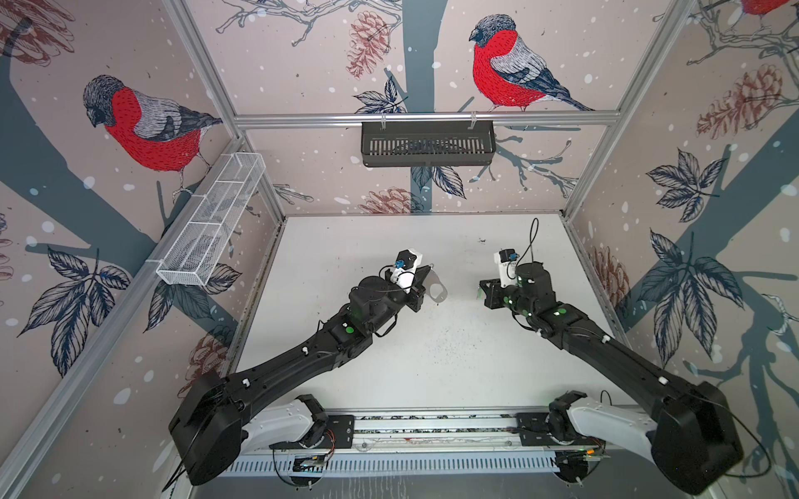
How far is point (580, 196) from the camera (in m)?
1.195
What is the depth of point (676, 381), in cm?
44.0
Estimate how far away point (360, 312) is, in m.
0.556
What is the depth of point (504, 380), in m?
0.832
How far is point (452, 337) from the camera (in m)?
0.910
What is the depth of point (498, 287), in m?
0.739
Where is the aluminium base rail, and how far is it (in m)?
(394, 443), 0.736 m
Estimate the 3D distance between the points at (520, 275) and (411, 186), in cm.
67.0
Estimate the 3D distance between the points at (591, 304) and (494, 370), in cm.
41.5
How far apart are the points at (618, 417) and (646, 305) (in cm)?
45.9
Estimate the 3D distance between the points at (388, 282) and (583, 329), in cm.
40.3
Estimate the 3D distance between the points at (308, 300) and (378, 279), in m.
0.516
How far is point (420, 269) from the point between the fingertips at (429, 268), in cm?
3.7
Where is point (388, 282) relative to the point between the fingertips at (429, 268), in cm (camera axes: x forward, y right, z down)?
-3.3, -9.8, 3.0
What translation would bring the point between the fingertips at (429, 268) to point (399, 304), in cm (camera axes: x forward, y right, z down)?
-8.9, -7.0, 7.0
